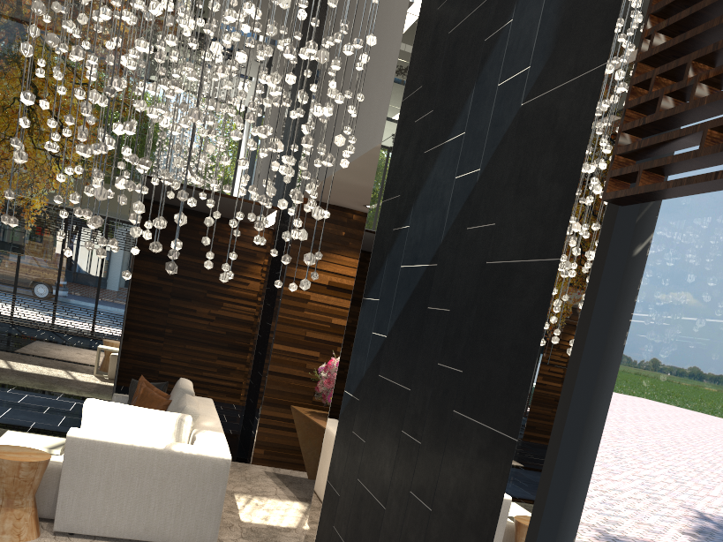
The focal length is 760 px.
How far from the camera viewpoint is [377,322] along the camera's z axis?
415cm

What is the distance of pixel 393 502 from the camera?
325cm

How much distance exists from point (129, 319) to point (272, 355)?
4594 mm

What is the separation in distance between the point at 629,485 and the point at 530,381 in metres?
0.64

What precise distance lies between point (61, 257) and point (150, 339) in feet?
10.6

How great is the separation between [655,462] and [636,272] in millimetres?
500

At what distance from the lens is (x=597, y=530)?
5.76ft

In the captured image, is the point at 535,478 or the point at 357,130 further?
the point at 357,130

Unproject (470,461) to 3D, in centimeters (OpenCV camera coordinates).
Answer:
(38, 65, 258)

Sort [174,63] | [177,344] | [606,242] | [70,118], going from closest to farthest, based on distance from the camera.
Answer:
[606,242]
[70,118]
[174,63]
[177,344]

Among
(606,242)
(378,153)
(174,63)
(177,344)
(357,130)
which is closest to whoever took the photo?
(606,242)

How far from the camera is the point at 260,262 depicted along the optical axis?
12.2 metres

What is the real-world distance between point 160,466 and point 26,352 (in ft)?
15.0

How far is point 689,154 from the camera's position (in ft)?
5.40

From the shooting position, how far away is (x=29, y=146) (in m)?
7.88

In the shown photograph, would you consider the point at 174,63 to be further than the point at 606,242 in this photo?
Yes

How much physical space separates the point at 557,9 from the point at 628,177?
1.09 m

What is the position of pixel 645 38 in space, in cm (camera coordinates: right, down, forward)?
(67, -53, 196)

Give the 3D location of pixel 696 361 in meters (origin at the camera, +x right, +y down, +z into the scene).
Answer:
(0.71, 0.19, 1.59)

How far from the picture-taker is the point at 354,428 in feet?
13.6

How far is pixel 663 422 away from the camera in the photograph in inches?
64.5

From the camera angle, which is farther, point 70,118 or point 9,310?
point 9,310

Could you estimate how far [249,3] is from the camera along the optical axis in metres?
3.00
